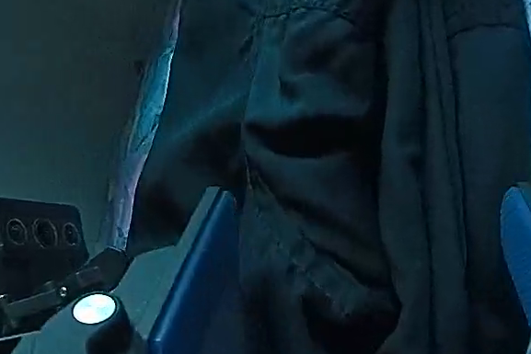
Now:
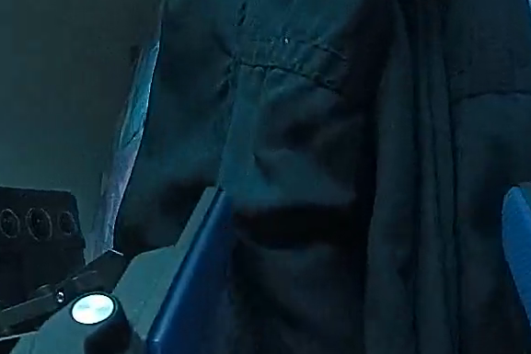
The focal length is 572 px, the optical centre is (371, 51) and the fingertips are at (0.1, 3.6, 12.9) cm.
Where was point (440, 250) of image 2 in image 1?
[445, 149]
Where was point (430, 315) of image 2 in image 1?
[439, 202]
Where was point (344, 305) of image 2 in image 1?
[359, 205]
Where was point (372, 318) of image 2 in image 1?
[386, 205]
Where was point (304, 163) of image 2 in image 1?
[323, 82]
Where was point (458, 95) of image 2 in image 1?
[454, 29]
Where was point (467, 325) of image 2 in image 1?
[472, 218]
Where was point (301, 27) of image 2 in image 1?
out of view
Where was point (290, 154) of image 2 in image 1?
[311, 76]
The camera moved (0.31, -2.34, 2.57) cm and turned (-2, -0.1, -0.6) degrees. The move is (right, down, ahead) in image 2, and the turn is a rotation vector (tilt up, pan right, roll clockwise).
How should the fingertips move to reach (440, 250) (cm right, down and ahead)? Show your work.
Same point in image 1: (445, 149)
Lens distortion: small
Corrected for the turn = (445, 149) rotated by (2, 0.1, 0.6) degrees = (445, 129)
Shift in y = 129 − 250 = -121 px
Pixels from centre = 129 − 51 = 78 px
Depth = (focal length × move down − pixels from centre × move ahead) / shift = (572 × (-2.34) − 78 × 2.57) / (-121) = (-1338.48 − 200.46) / (-121) = -1538.94 / (-121) = 12.7 cm
Right of the camera ≈ 1.6 cm
Down from the camera ≈ 4.7 cm
Offset = (right, down, depth) − fingertips = (1.6, 4.7, 12.7) − (0.1, 3.6, 12.9) = (1.5, 1.1, -0.2) cm
Would the fingertips close on that exact spot? yes
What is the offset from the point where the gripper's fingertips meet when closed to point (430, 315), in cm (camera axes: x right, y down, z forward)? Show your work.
Same point in image 1: (439, 202)
Lens distortion: too large to triangulate
Depth by eye ≈ 12.7 cm
Right of the camera ≈ 1.4 cm
Down from the camera ≈ 6.4 cm
Offset = (right, down, depth) − fingertips = (1.4, 6.4, 12.7) − (0.1, 3.6, 12.9) = (1.3, 2.8, -0.2) cm
Would the fingertips close on that exact spot? no
